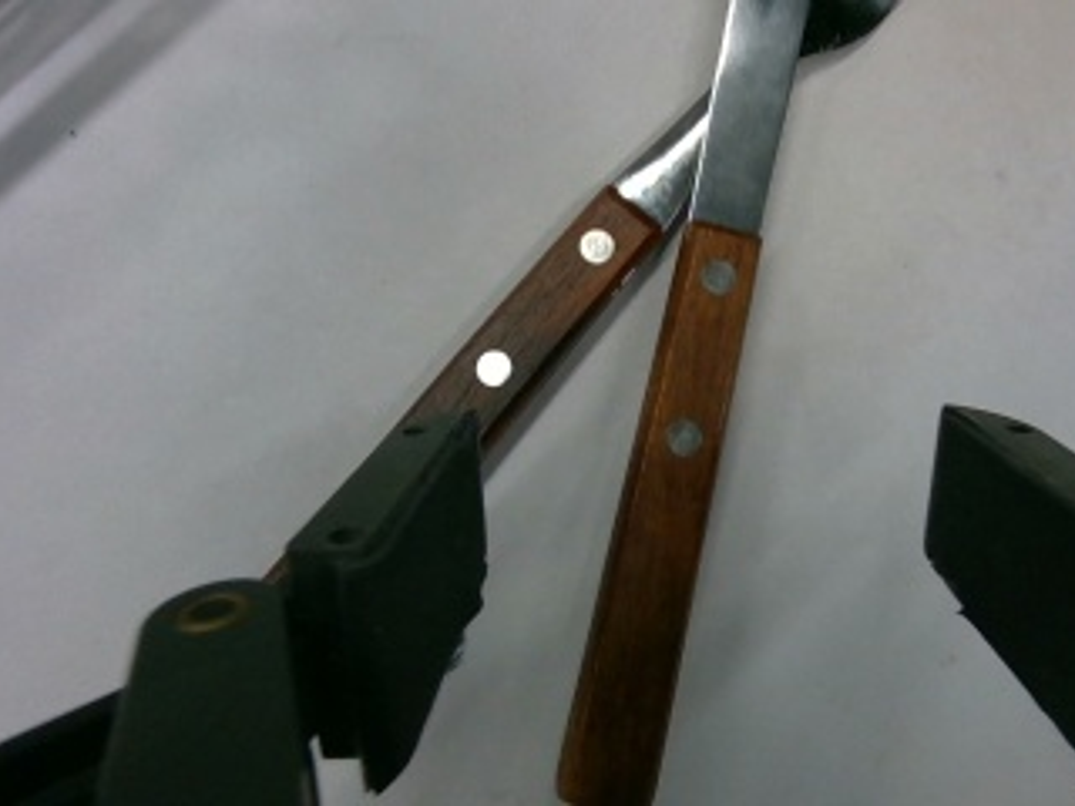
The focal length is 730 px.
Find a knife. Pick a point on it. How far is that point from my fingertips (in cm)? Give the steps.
Where the fingertips would meet: at (713, 452), depth ≈ 11.4 cm
Knife: at (619, 717), depth ≈ 11.7 cm
Forward = object depth - fingertip depth = 11.7 - 11.4 = 0.3 cm
Right of the fingertips ≈ -1.5 cm
Down from the fingertips ≈ 4.3 cm
Total distance = √(forward² + right² + down²) = √(0.3² + (-1.5)² + 4.3²) = 4.6 cm
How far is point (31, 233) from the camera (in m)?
0.128
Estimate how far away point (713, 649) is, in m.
0.128
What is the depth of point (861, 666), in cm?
12.9
